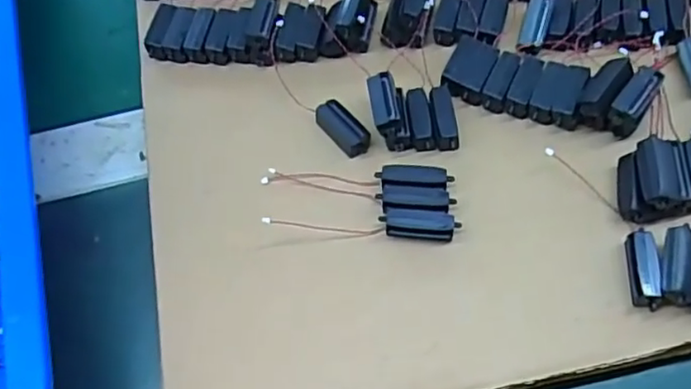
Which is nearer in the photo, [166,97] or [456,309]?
[456,309]

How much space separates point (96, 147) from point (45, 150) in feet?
0.080

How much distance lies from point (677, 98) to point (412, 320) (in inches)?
6.28

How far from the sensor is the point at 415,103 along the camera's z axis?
0.281 m

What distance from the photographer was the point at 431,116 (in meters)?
0.274

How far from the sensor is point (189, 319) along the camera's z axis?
250 millimetres

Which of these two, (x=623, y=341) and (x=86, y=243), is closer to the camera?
(x=623, y=341)

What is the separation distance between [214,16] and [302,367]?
0.579 ft

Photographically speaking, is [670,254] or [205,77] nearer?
[670,254]

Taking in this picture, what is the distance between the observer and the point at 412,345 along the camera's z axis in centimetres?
23.9

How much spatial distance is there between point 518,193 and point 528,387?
7.9 cm

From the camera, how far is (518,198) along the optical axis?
0.264m

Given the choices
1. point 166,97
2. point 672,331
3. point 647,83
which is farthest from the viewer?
point 166,97

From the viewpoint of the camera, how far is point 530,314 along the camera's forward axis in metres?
0.242

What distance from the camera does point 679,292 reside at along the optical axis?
0.230 meters

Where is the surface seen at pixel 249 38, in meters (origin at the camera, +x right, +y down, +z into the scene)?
(-0.045, -0.074, 0.299)

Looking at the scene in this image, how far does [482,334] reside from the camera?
9.41 inches

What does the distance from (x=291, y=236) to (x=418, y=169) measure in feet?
0.196

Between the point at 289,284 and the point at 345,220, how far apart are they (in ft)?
0.116

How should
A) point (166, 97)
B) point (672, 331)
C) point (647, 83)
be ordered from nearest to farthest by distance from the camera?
1. point (672, 331)
2. point (647, 83)
3. point (166, 97)

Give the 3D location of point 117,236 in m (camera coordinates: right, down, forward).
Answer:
(-0.102, 0.019, 0.284)

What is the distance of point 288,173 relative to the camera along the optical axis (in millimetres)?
277

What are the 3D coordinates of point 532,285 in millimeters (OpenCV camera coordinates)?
(73, 36, 247)
